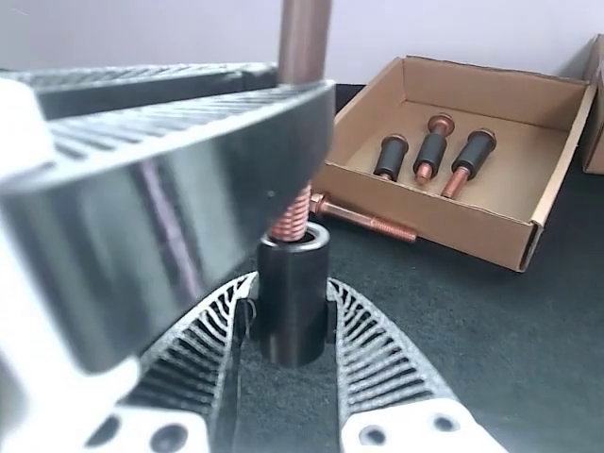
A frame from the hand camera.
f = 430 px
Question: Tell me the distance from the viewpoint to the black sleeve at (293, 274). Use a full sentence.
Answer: The z-distance from the camera to the black sleeve at (293, 274) is 4.2 inches.

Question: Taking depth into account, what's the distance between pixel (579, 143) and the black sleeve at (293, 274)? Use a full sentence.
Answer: The estimated distance from the black sleeve at (293, 274) to pixel (579, 143) is 12.7 inches.

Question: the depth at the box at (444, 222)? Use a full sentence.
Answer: The distance from the camera to the box at (444, 222) is 10.4 inches.

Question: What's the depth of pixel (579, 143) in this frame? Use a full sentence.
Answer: The distance from the camera to pixel (579, 143) is 13.1 inches.

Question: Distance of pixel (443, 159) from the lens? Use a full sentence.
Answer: The z-distance from the camera to pixel (443, 159) is 13.3 inches.

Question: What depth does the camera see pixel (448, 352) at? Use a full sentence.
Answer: Measured from the camera, pixel (448, 352) is 9.2 inches away.

